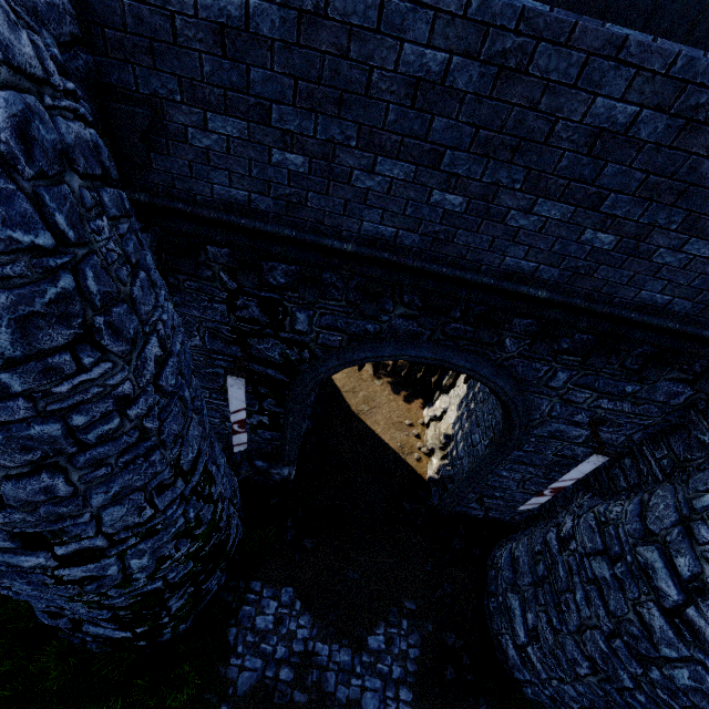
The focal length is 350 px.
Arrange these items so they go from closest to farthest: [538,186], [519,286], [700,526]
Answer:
1. [538,186]
2. [519,286]
3. [700,526]

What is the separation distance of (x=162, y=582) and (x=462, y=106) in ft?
26.8

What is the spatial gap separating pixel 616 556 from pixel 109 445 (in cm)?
879

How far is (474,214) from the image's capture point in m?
4.21

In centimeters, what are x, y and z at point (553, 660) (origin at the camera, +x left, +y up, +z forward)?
(-437, -673, 779)

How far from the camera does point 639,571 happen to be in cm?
632

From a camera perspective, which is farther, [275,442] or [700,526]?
[275,442]

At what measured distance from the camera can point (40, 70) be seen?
2.62 metres

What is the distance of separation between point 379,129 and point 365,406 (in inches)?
438

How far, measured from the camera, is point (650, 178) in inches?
147

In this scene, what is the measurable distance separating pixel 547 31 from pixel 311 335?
4.93m

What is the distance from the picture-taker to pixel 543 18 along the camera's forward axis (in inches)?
118

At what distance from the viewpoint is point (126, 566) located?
17.1ft

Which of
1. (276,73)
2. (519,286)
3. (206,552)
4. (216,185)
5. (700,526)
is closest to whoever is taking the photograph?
(276,73)

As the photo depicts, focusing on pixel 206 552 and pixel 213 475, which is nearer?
pixel 213 475

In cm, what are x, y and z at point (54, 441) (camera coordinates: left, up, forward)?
(297, -86, 352)

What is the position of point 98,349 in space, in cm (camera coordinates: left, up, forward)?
(247, 5, 341)

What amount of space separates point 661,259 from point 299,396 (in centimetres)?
622

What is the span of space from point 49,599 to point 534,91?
32.0 ft

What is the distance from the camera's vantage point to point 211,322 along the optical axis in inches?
262

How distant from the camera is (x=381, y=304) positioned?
5891mm

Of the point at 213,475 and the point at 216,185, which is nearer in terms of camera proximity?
the point at 216,185

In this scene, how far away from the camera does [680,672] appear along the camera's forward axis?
18.5 ft
